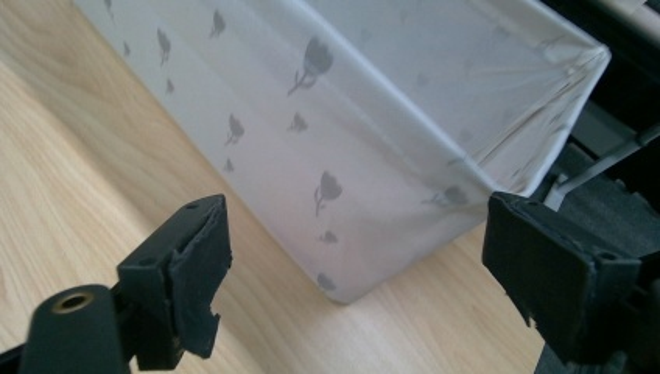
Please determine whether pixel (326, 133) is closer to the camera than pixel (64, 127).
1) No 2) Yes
2
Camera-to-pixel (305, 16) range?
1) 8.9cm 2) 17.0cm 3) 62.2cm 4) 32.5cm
2
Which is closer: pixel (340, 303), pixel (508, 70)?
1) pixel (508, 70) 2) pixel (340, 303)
2
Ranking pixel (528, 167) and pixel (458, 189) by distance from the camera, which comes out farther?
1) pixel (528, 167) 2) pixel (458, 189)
1
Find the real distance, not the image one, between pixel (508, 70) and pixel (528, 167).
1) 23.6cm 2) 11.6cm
1
